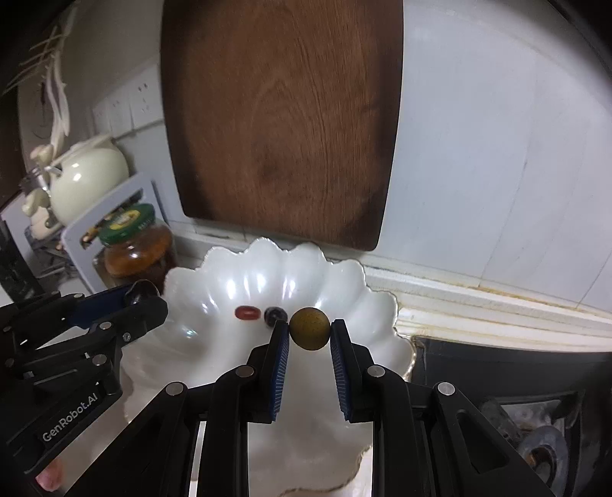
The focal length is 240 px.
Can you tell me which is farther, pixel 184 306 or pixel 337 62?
pixel 184 306

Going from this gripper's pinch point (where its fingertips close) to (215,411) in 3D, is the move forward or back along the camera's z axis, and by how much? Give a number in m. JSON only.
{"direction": "back", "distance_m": 0.073}

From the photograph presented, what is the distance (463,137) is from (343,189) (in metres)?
0.133

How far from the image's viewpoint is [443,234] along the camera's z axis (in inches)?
9.38

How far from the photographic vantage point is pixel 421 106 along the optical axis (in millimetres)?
163

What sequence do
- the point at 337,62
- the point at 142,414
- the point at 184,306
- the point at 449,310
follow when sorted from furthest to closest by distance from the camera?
the point at 449,310 → the point at 184,306 → the point at 337,62 → the point at 142,414

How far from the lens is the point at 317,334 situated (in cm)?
11.4

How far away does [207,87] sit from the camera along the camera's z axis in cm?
17.8

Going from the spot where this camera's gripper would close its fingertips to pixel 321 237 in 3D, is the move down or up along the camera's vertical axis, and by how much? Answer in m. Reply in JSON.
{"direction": "up", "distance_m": 0.063}

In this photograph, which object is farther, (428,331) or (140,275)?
(428,331)

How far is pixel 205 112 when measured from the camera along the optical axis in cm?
19.8

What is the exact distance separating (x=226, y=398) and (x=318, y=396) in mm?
176

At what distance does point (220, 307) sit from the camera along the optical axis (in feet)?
0.930

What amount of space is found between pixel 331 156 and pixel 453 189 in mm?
130

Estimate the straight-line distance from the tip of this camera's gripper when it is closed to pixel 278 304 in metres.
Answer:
0.169

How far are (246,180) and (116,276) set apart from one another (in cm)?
19.7

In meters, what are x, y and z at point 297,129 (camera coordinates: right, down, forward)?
(-0.011, -0.120, 0.188)

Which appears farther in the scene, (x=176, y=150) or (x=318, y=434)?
(x=176, y=150)

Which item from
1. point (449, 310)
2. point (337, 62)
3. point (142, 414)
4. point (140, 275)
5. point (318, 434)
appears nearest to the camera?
point (142, 414)

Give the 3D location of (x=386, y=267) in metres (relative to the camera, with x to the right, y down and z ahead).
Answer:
(0.099, 0.005, 0.294)

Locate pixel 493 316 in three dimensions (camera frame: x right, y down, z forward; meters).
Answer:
(0.269, 0.078, 0.262)

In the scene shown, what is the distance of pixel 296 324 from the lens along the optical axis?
0.388 ft

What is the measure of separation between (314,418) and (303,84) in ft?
0.993

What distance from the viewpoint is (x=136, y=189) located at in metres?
0.280

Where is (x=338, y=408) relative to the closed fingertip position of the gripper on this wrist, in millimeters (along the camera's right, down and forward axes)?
(27, 103, 66)

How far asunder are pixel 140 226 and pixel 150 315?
6.03 inches

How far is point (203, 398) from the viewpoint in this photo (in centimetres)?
6.7
